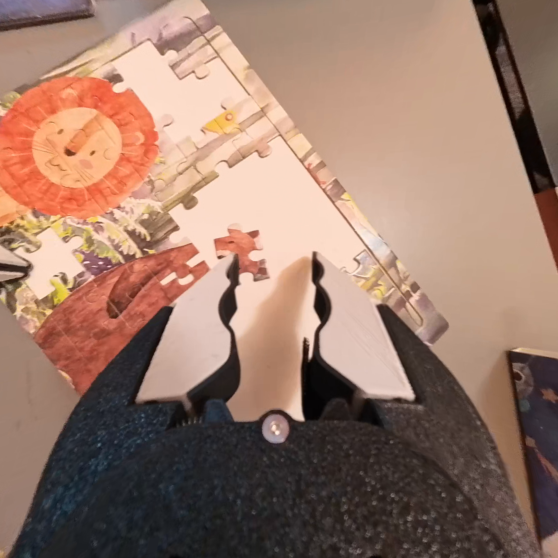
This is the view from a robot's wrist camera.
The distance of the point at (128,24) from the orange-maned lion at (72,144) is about 9.2 cm.
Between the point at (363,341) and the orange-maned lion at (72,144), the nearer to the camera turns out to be the point at (363,341).
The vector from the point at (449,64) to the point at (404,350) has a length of 23.5 cm.
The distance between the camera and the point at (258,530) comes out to 3.9 cm.
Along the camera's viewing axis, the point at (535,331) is 17.5 cm out.
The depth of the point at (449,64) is 18.1 cm.
